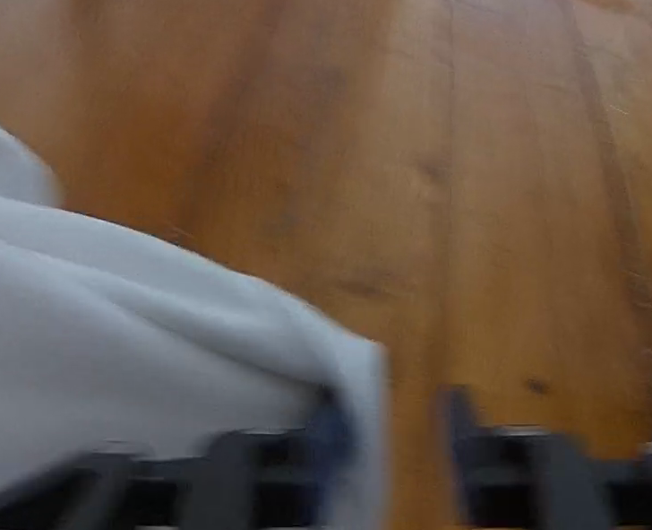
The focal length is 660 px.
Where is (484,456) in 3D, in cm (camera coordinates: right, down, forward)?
(2.3, 2.9, 9.6)

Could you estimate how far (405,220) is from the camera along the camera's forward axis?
0.372 metres

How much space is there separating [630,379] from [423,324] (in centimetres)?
12.3

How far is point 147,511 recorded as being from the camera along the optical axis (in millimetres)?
81

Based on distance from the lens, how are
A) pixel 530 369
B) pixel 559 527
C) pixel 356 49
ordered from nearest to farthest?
pixel 559 527
pixel 530 369
pixel 356 49

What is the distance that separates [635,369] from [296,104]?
0.256 m

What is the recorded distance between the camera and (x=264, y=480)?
0.087 meters

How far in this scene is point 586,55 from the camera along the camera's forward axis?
55.5cm

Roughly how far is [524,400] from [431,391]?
49 millimetres

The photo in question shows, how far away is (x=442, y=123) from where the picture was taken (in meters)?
0.435

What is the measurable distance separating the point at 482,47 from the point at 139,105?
11.06 inches

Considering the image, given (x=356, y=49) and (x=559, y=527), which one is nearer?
(x=559, y=527)

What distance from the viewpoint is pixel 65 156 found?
341mm

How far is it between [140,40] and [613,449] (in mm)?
375

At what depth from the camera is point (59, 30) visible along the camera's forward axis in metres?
0.405

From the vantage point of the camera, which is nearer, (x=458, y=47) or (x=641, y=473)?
(x=641, y=473)

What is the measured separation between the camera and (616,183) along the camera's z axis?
44.5 centimetres

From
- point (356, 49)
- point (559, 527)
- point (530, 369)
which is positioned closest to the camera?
point (559, 527)

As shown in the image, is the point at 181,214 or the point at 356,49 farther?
the point at 356,49

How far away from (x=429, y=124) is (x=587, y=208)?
118 millimetres

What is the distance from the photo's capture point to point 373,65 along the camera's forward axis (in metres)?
0.456

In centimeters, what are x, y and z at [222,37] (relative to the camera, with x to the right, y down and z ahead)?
(-7.2, -15.4, 43.8)

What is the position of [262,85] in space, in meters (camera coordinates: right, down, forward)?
(-0.041, -0.112, 0.414)
